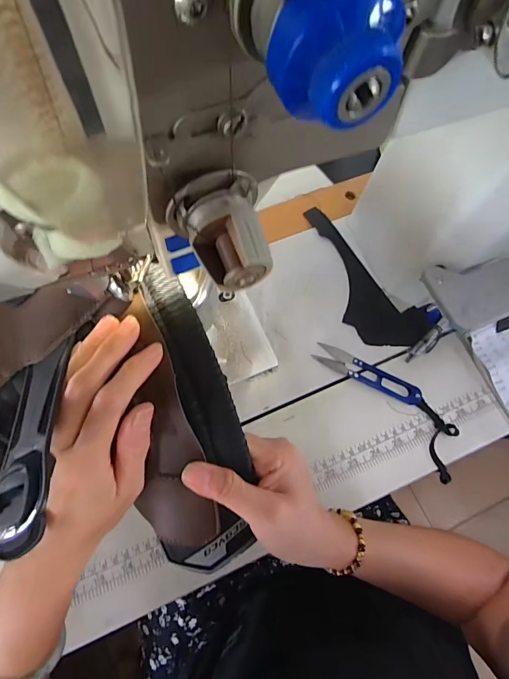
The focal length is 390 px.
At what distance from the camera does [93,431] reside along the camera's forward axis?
0.206 meters

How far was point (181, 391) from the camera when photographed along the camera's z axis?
24.1 centimetres

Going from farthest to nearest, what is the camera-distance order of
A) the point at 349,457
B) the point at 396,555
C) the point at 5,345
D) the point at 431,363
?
the point at 431,363
the point at 349,457
the point at 396,555
the point at 5,345

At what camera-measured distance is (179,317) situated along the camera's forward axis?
240 mm

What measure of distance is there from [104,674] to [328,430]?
2.507 ft

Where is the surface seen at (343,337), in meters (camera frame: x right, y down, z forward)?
(0.099, -0.002, 0.441)

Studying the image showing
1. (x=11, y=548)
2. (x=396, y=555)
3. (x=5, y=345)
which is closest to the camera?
(x=11, y=548)

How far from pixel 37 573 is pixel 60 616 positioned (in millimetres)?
47

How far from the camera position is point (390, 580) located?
12.80 inches

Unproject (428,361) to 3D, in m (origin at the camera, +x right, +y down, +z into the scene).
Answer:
(0.193, 0.024, 0.436)

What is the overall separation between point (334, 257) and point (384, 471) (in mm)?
243

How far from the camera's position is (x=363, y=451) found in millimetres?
397

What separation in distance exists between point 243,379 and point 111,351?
20.7 centimetres

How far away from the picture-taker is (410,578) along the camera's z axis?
31.6 cm

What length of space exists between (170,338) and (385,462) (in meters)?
0.267

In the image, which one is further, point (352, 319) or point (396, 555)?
point (352, 319)

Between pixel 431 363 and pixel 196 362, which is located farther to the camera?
pixel 431 363

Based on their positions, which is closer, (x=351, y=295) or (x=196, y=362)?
(x=196, y=362)

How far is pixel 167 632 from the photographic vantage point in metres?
0.485

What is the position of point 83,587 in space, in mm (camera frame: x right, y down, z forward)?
(-154, 222, 352)

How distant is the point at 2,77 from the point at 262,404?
0.366 meters

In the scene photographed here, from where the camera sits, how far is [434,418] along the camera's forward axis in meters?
0.406

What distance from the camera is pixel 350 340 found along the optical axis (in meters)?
0.441
